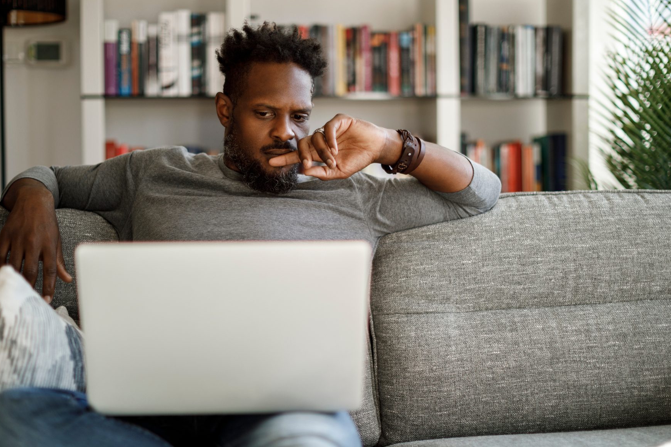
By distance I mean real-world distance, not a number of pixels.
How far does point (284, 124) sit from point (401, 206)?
0.33 m

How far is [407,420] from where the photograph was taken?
1.35m

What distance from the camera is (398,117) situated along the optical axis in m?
3.17

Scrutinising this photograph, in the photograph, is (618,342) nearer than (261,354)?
No

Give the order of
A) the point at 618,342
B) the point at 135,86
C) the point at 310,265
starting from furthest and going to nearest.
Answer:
the point at 135,86 > the point at 618,342 > the point at 310,265

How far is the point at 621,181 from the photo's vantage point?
251cm

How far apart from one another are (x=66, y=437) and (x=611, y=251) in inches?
44.8

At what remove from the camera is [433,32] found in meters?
2.93

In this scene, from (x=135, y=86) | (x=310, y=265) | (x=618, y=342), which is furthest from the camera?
(x=135, y=86)

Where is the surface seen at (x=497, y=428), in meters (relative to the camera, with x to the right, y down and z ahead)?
(0.32, 0.41, 1.36)

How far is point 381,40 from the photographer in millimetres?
2925

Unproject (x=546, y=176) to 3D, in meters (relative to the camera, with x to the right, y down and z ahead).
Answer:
(0.93, -0.21, 3.03)

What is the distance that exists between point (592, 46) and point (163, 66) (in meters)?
1.90

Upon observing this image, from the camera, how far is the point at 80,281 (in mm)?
833

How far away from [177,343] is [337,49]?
224 centimetres

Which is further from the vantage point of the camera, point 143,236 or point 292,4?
point 292,4

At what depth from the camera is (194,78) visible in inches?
112

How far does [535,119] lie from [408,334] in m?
2.14

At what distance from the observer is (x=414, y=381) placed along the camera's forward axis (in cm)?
136

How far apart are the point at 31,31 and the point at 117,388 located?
255cm

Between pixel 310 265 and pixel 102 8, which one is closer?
pixel 310 265

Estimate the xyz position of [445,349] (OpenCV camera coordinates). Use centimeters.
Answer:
(22, 25, 138)

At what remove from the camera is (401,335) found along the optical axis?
1.40 m
